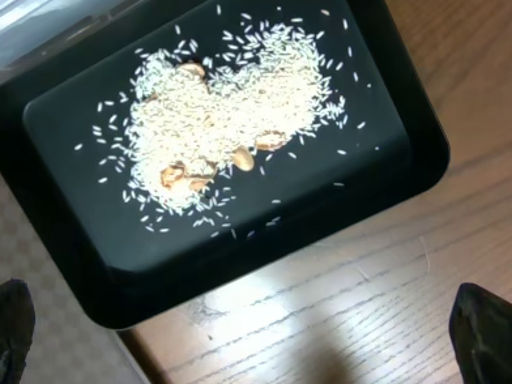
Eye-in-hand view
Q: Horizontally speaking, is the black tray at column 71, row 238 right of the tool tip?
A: No.
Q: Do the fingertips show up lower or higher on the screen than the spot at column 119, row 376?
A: Higher.
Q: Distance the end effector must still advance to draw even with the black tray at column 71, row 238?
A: 19.4 centimetres.
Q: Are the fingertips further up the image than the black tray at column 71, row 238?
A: No.
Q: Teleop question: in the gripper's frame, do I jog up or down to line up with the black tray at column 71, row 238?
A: Down.
